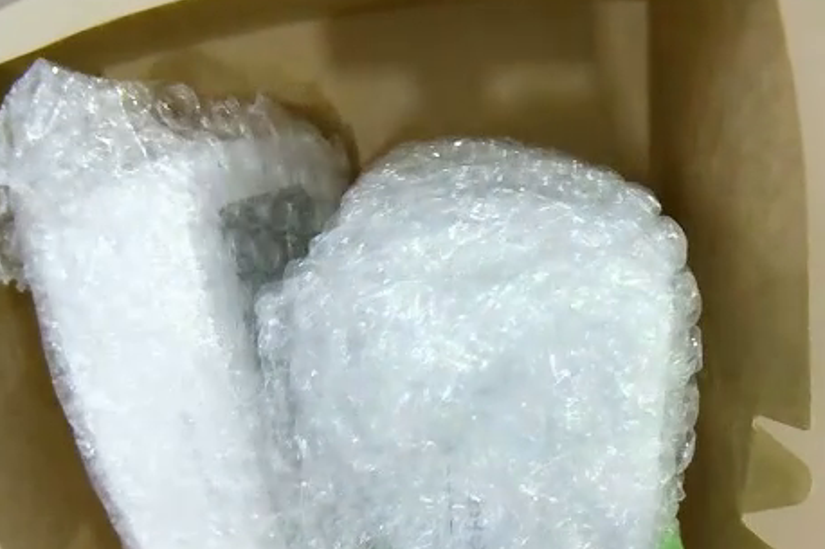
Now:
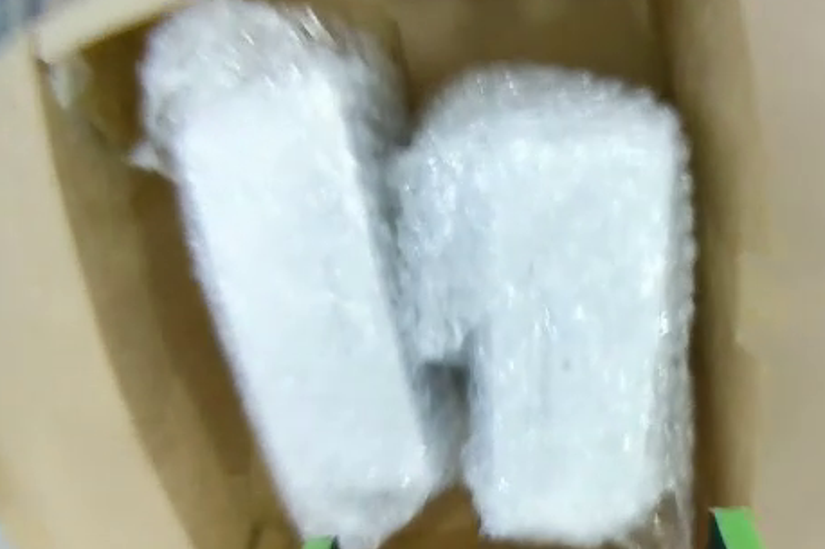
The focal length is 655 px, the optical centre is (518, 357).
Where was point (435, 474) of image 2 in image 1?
out of view
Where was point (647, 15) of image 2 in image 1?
[649, 103]
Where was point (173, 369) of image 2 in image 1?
[57, 495]
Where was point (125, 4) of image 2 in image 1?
[6, 39]
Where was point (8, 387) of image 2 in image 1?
out of view
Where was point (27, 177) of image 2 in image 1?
out of view
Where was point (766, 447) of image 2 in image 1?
out of view
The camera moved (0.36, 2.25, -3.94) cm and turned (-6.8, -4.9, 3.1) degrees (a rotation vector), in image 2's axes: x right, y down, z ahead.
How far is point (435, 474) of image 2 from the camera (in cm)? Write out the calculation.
Match in image 1: out of view, so can't triangulate
Depth ≈ 20.7 cm
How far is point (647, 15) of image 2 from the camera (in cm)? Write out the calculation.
Match in image 1: (649, 103)
Lens distortion: too large to triangulate
Depth ≈ 20.9 cm
